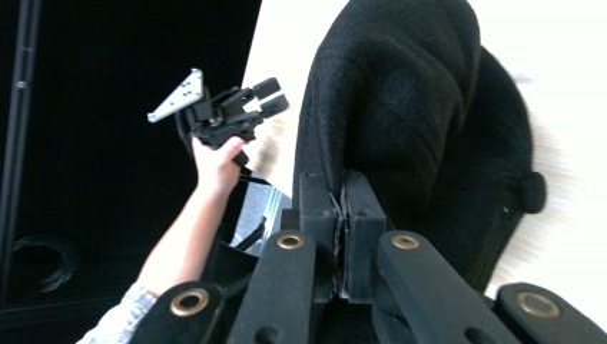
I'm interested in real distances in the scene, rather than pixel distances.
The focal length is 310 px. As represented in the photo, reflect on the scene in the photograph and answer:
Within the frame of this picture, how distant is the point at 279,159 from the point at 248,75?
23.8cm

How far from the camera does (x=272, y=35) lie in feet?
1.878

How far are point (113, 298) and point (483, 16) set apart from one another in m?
1.649

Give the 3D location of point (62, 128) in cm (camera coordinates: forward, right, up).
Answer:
(106.3, -82.9, 14.9)

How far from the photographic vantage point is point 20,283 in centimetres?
116.4

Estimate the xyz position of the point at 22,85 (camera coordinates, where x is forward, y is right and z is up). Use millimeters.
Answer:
(940, -853, 262)

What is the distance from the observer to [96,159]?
1159 mm

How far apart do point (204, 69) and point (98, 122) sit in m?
0.441

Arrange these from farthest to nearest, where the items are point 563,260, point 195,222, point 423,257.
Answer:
point 195,222, point 563,260, point 423,257

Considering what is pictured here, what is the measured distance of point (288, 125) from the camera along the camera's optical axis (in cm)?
50.0

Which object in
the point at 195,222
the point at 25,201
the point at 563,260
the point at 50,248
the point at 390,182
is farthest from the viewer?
the point at 50,248

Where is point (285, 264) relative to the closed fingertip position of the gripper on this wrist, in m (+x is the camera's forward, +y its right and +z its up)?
(-0.048, -0.012, -0.013)

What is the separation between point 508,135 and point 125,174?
132.3 centimetres

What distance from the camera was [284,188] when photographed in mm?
492

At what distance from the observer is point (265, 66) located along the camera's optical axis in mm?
584

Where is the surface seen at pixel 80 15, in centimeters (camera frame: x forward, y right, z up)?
(99.9, -71.8, 50.6)

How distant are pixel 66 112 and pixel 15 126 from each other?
0.143 metres

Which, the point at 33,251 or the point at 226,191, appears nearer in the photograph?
the point at 226,191

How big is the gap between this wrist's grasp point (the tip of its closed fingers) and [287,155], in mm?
384

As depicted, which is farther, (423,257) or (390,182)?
(390,182)

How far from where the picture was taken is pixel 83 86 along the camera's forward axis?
3.484 ft

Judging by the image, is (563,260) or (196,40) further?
(196,40)

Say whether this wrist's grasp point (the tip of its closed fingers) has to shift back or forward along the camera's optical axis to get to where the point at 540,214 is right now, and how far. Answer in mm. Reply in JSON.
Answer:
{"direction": "forward", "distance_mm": 113}

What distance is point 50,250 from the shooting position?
1.184 metres

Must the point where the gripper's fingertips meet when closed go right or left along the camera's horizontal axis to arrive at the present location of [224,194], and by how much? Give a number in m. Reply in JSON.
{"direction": "left", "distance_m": 0.132}

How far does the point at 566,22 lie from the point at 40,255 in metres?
1.578

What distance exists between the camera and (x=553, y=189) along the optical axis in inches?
8.68
